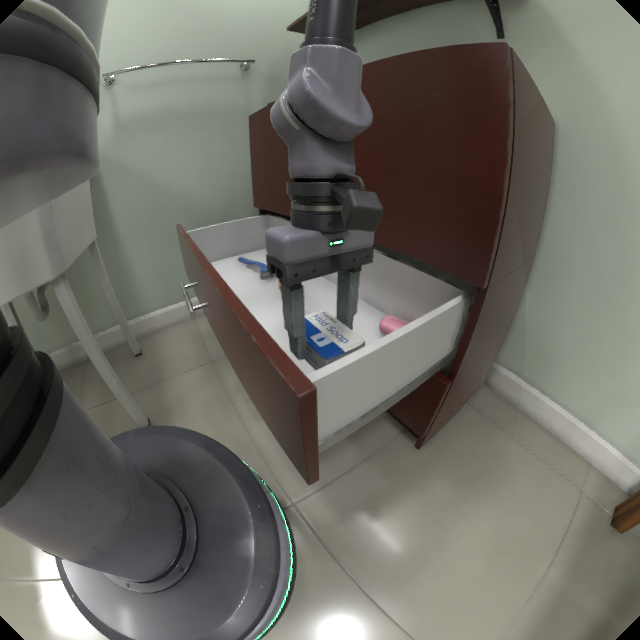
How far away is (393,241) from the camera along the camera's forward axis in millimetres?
459

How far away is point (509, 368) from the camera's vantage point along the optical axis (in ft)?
2.30

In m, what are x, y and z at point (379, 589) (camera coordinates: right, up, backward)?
(0.121, -0.547, -0.320)

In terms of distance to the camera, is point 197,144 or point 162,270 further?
point 162,270

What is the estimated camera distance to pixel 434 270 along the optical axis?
2.759 feet

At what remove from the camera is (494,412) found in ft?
2.25

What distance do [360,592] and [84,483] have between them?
1.769 feet

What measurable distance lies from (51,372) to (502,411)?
1016 millimetres

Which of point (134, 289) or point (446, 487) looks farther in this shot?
point (134, 289)

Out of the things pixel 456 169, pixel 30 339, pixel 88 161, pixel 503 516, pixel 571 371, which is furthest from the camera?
pixel 30 339

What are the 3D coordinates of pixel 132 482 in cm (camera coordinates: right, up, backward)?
(-18.7, -16.2, -17.9)

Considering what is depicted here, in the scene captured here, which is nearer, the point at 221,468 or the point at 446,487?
the point at 221,468

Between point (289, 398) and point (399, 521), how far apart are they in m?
0.50

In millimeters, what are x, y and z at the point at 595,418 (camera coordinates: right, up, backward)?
(831, -297, -433)

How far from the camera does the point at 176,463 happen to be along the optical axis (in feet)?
1.06

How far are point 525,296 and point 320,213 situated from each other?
70.5 centimetres

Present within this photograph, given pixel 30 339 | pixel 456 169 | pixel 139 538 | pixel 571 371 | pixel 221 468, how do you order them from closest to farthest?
pixel 139 538
pixel 456 169
pixel 221 468
pixel 571 371
pixel 30 339

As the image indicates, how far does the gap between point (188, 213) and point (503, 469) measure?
4.680 feet

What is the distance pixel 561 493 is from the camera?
1.295 ft

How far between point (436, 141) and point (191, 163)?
953 mm

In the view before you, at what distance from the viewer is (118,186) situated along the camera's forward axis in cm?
71.0

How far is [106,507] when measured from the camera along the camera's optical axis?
125mm

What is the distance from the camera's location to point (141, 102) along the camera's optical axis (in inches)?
23.03
